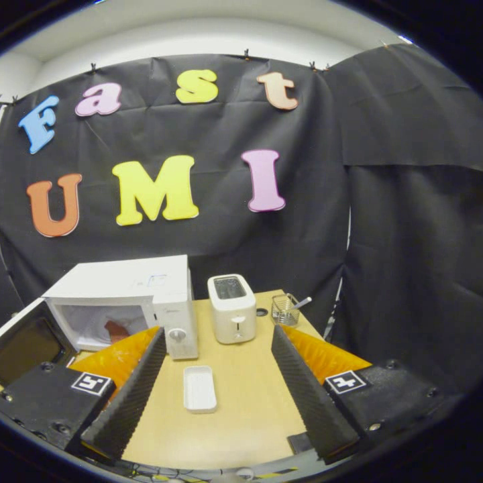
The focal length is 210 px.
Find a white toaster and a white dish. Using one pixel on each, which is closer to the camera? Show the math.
White toaster: pixel (230, 294), depth ≈ 64.6 cm
White dish: pixel (200, 398), depth ≈ 39.7 cm
Depths: 39.7 < 64.6
Answer: white dish
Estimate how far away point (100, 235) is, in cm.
85.8
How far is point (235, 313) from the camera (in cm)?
57.5
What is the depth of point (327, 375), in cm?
7.2
